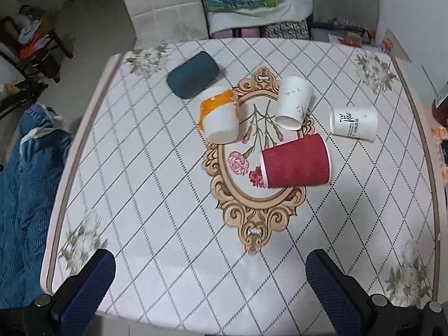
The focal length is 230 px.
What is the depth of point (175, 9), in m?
0.961
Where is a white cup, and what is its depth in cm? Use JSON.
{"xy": [294, 91], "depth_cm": 38.7}
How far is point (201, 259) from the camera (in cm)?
37.6
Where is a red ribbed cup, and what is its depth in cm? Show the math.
Location: (297, 163)
Edge pixels: (292, 141), (298, 186)
Size in pixels = sqrt((298 - 292)^2 + (186 - 141)^2) = 45 px
Real size ≈ 7.2 cm
Depth = focal length * real size / size in pixels = 230 * 7.2 / 45 = 36.8 cm
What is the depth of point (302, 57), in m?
0.496
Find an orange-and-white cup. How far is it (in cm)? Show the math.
Location: (219, 108)
Edge pixels: (199, 115), (238, 115)
Size in pixels = 238 - 199 = 39 px
Real size ≈ 7.0 cm
Depth = focal length * real size / size in pixels = 230 * 7.0 / 39 = 41.3 cm
